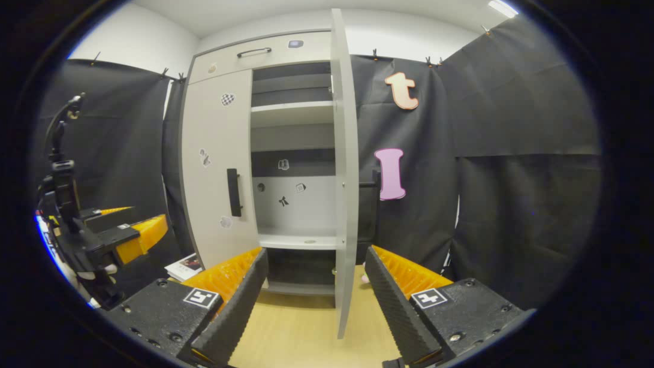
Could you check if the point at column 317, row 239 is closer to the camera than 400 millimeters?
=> no
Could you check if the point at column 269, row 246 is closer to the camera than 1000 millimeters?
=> yes
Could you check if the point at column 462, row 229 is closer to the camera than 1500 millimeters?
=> yes
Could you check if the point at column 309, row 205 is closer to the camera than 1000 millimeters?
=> yes
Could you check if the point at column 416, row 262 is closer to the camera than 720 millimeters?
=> no
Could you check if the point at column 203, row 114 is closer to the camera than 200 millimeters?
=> no
